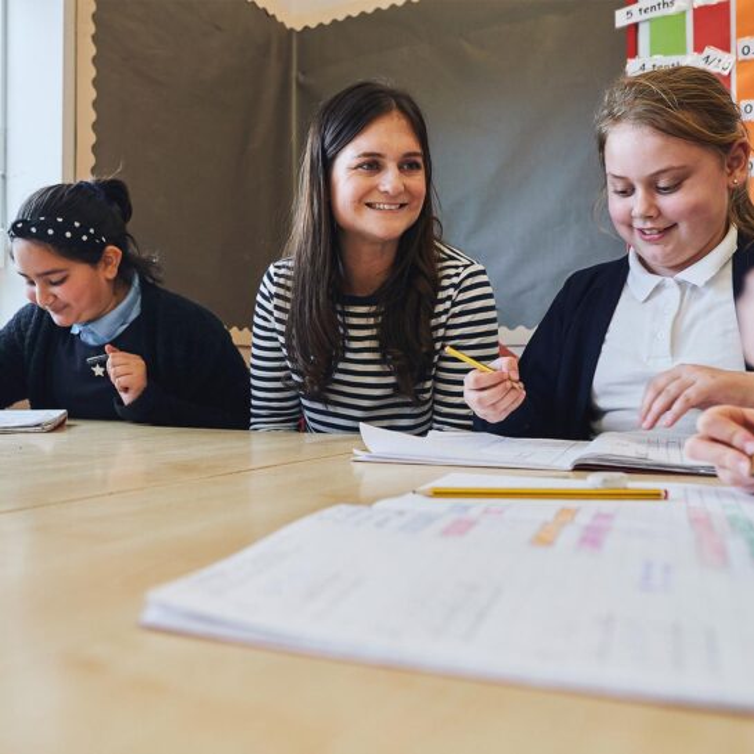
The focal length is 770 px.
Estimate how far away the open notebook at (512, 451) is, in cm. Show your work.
Endpoints: (353, 455), (712, 466)
Real size ≈ 37.4 cm
Size in the image = √((712 − 353)² + (466 − 455)²) = 359 px
Distance = focal length × real size / size in the image = 770 × 37.4 / 359 = 80.2 cm
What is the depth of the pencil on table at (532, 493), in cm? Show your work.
Endpoints: (425, 493), (667, 493)
Real size ≈ 17.7 cm
Size in the image = 667 − 425 = 242 px
Distance = focal length × real size / size in the image = 770 × 17.7 / 242 = 56.3 cm
